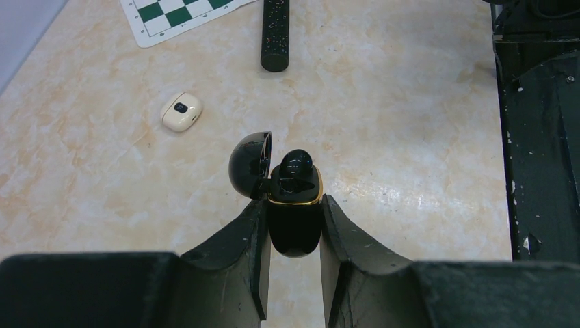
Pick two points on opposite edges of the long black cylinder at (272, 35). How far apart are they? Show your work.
True span ≈ 3.6 cm
Edge pixels: (262, 35), (288, 36)
Span in pixels = √((288 − 262)² + (36 − 35)²) = 26 px
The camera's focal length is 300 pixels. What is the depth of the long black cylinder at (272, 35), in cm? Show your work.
Distance from the camera = focal length × true span ÷ span in pixels = 300 × 3.6 ÷ 26 = 41.5 cm
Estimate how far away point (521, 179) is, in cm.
33.3
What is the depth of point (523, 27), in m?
0.296
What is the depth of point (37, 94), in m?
0.436
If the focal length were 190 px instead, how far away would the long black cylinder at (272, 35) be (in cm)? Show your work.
Distance from the camera = focal length × true span ÷ span in pixels = 190 × 3.6 ÷ 26 = 26.3 cm
